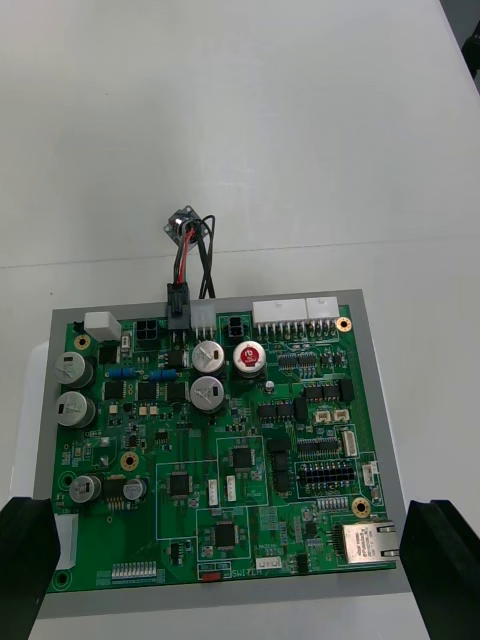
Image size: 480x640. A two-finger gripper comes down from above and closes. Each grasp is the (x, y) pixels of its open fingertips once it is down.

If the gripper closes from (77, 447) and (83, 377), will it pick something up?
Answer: No

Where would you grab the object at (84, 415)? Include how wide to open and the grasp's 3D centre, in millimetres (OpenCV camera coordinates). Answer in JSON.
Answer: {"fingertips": [[41, 434], [115, 390]], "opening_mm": 46, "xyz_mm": [-87, 51, 219]}

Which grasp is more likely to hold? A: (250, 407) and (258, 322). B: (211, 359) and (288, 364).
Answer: A

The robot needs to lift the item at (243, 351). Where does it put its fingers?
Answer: [[245, 324], [254, 404]]

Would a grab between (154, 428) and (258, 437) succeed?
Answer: No

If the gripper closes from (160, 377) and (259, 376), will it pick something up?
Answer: No

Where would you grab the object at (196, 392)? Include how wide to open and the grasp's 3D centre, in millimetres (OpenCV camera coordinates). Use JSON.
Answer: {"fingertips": [[209, 427], [211, 335]], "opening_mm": 53, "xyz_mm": [-14, 33, 224]}

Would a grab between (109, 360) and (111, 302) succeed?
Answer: Yes

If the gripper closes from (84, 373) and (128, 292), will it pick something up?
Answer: Yes

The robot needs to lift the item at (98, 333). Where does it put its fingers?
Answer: [[103, 358], [110, 305]]

